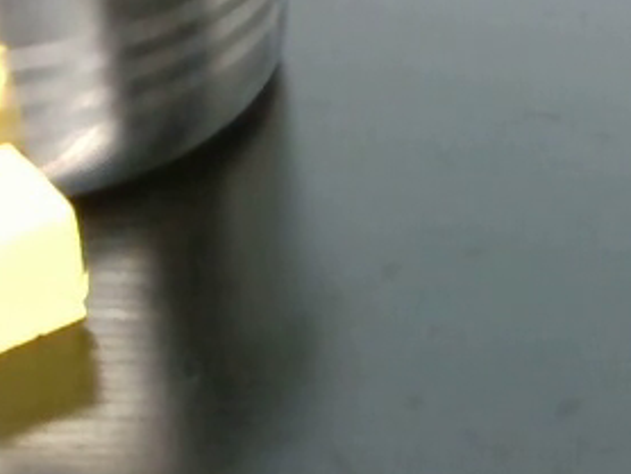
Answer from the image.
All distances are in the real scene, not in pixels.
The direct distance between pixel (51, 334) and pixel (470, 116) works out to 0.14 meters.
Out of pixel (470, 116) and pixel (51, 334), closest to the camera is pixel (51, 334).
The distance of pixel (53, 370) from pixel (464, 266) is about 0.11 meters.
